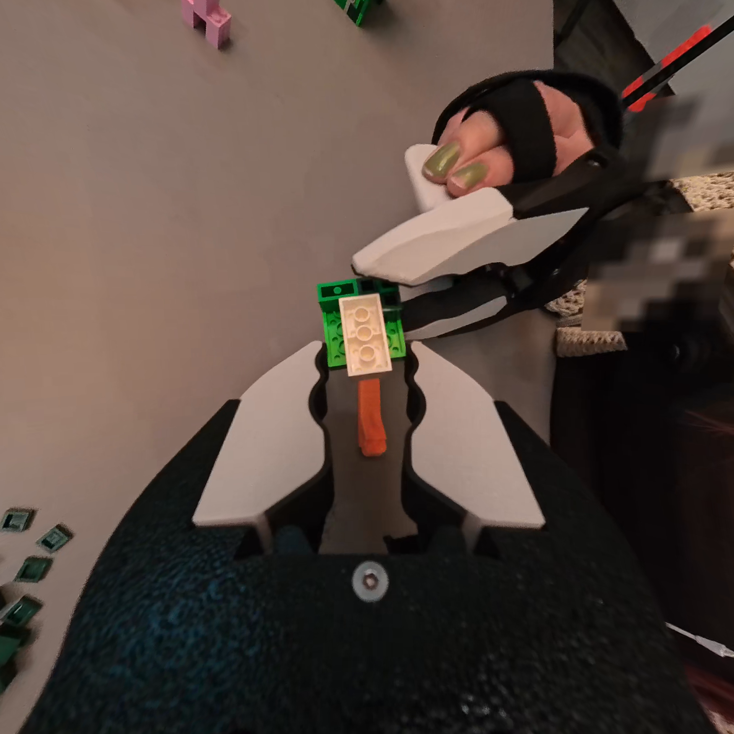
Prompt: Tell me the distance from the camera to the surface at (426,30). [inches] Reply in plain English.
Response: 12.7 inches from the camera.

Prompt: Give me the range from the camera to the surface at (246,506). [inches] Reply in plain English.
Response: Roughly 2.5 inches.

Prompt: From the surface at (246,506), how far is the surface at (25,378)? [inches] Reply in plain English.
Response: About 5.7 inches apart.

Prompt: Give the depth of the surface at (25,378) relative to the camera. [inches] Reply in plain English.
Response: Maybe 5.3 inches.

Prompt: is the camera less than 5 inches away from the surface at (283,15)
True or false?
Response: False.

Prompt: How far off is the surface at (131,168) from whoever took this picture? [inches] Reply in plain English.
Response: 6.7 inches, roughly.

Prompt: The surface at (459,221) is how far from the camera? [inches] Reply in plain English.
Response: Maybe 4.1 inches.

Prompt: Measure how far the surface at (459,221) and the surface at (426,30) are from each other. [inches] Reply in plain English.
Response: 14.8 inches

